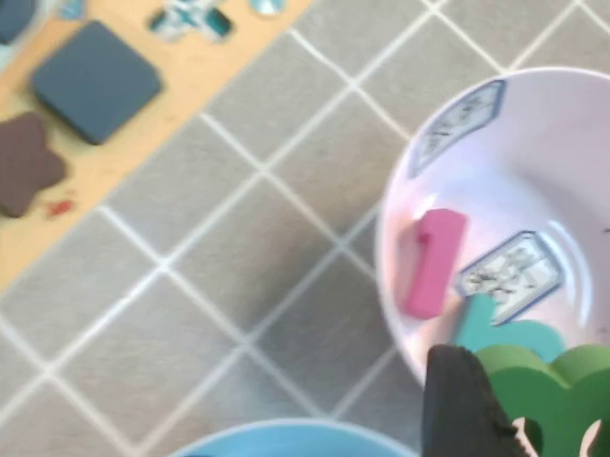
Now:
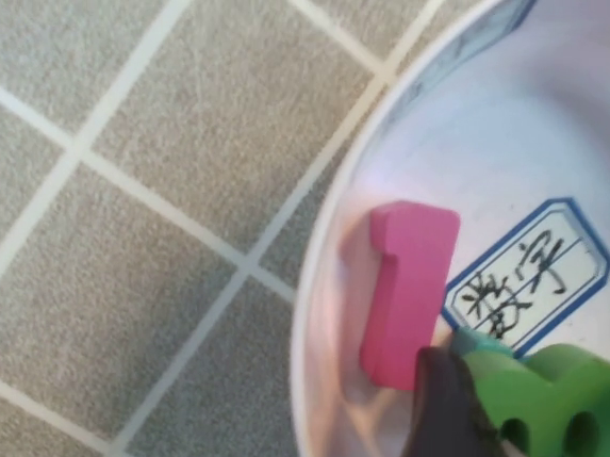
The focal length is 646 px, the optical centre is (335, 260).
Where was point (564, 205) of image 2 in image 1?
[532, 235]
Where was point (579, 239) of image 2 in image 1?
[543, 256]
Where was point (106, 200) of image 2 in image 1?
[271, 198]
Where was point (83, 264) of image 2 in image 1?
[252, 229]
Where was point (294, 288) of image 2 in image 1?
[367, 262]
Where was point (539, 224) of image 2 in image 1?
[517, 244]
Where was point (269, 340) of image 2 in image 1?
[348, 291]
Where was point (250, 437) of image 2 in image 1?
[329, 351]
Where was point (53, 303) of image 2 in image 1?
[234, 247]
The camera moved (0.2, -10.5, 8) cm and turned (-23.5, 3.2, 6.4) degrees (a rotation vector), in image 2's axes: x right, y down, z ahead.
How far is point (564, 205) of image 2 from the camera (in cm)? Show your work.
In image 1: (532, 235)
Lens distortion: small
With the camera's turn undone = (532, 235) rotated by (23.5, -3.2, -6.4) degrees = (493, -71)
Disparity in y = -71 - 205 = -276 px
Pixels from centre = -71 - 260 = -331 px
Depth = (focal length · move down - pixels from centre · move ahead) / disparity = (646 · (-10.5) - (-331) · 8) / (-276) = (-6783 - (-2648)) / (-276) = -4135 / (-276) = 15.0 cm
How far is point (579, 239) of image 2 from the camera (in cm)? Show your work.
In image 1: (543, 256)
Lens distortion: small
With the camera's turn undone = (543, 256) rotated by (23.5, -3.2, -6.4) degrees = (504, -47)
Disparity in y = -47 - 239 = -286 px
Pixels from centre = -47 - 260 = -307 px
Depth = (focal length · move down - pixels from centre · move ahead) / disparity = (646 · (-10.5) - (-307) · 8) / (-286) = (-6783 - (-2456)) / (-286) = -4327 / (-286) = 15.1 cm
